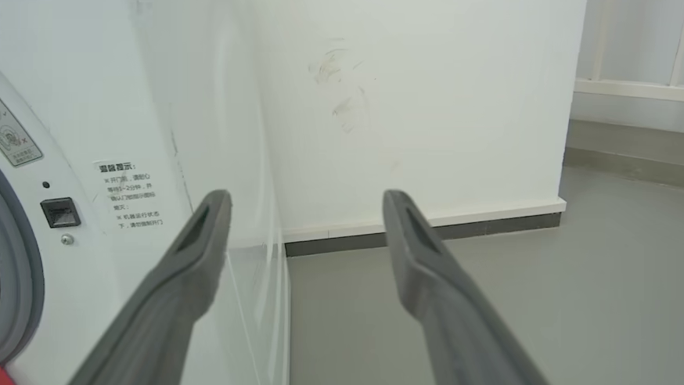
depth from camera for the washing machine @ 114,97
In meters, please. 0.211 meters
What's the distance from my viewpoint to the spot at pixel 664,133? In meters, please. 1.353 meters
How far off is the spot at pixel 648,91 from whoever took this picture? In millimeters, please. 1303 millimeters
